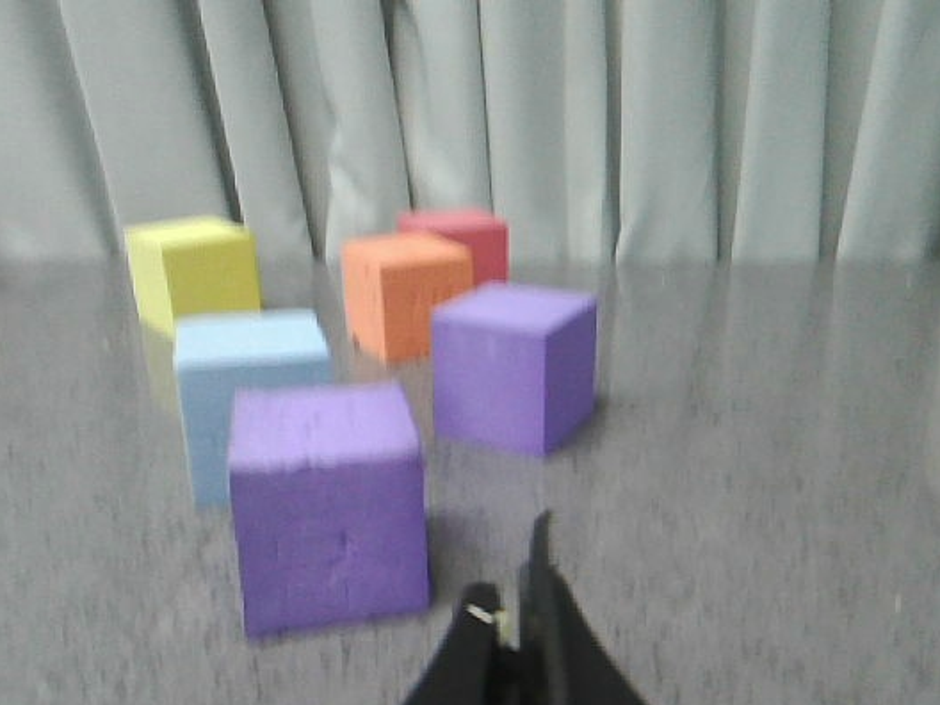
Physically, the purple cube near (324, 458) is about 8cm in length.
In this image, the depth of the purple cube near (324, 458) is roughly 27cm.
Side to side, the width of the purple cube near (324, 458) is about 6cm.
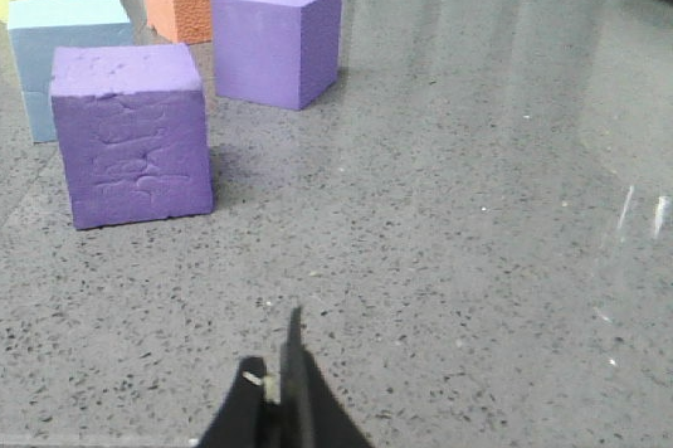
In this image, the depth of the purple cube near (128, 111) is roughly 24cm.
